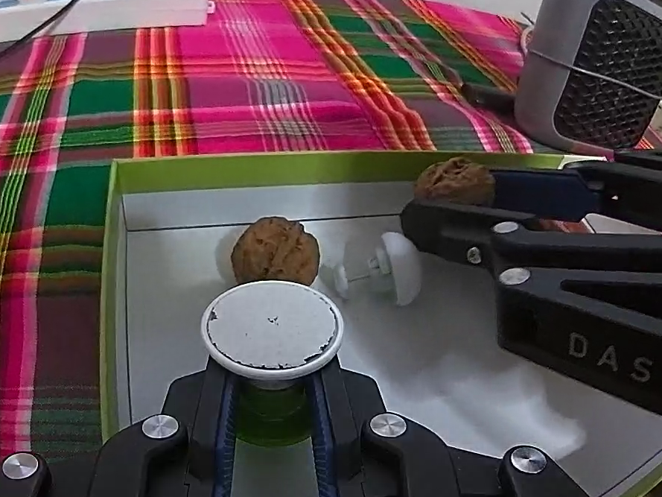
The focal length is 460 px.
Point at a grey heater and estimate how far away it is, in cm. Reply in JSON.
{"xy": [597, 48], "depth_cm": 20.1}
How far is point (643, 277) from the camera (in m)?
0.071
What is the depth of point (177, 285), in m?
0.153
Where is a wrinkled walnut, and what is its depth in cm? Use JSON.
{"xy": [455, 180], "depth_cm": 15.0}
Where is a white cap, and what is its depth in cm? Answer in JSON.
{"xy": [270, 331], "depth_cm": 10.5}
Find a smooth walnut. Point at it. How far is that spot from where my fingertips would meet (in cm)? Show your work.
Where the fingertips would meet: at (269, 339), depth ≈ 13.1 cm
Smooth walnut: at (274, 252), depth ≈ 14.2 cm
Ahead = object depth − fingertip depth = 14.2 − 13.1 = 1.1 cm
Right of the fingertips ≈ 0.2 cm
Down from the fingertips ≈ -2.5 cm
Straight-line distance = √(ahead² + right² + down²) = √(1.1² + 0.2² + (-2.5)²) = 2.7 cm
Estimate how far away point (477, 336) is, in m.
0.154
